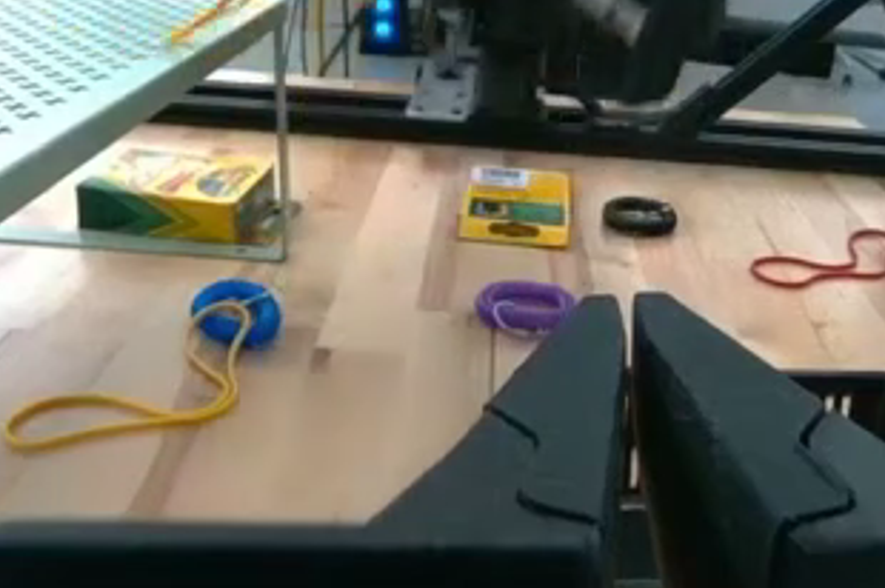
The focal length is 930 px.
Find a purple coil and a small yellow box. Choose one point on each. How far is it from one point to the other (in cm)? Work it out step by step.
Purple coil: pixel (521, 309), depth ~ 50.2 cm
Small yellow box: pixel (515, 212), depth ~ 62.7 cm
Gap across the image ~ 4.7 cm
Depth gap = 62.7 - 50.2 = 12.5 cm
Total distance = sqrt(gap across the image**2 + depth gap**2) = sqrt(4.7**2 + 12.5**2) = 13.4 cm
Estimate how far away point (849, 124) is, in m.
0.867
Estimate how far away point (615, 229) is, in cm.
63.3
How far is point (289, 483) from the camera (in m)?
0.360
